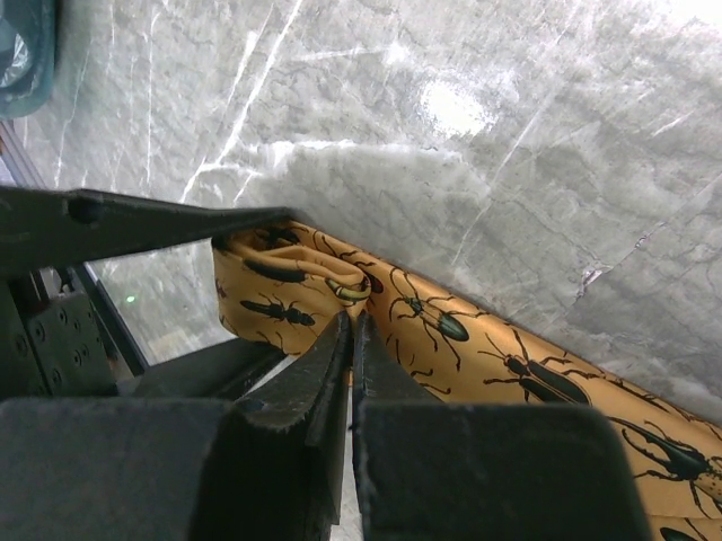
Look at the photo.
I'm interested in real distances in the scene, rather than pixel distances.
Operator: Please determine how far apart point <315, 407> and point <518, 205> are. Use a full sentence.
Robot: Point <518, 205> lies at a distance from point <315, 407> of about 7.5 centimeters.
Operator: Of point <315, 407> and point <249, 321>, which sits deeper in the scene? Use a full sentence.
Robot: Seen from the camera, of point <315, 407> and point <249, 321> the further one is point <249, 321>.
Operator: Tell me the distance from the camera to point <628, 315>. Tell me briefly.
Robot: Looking through the camera, point <628, 315> is about 10.4 centimeters away.
Operator: Estimate, in the real 3D scene, the distance from point <485, 50> to point <123, 312>. Tell me briefly.
Robot: Point <485, 50> and point <123, 312> sit about 37.1 centimeters from each other.
Operator: Is point <518, 205> further back in the scene than point <123, 312>? Write 1 for yes and 0 for no.
Robot: 0
Operator: camera to point <485, 50> distance pls
Use a full sentence.
Robot: From where the picture was taken, point <485, 50> is about 11.1 centimeters away.
Operator: How far apart are point <370, 382> and point <249, 321> in real space, point to point? Tell me briefly.
Robot: The distance from point <370, 382> to point <249, 321> is 9.3 centimeters.
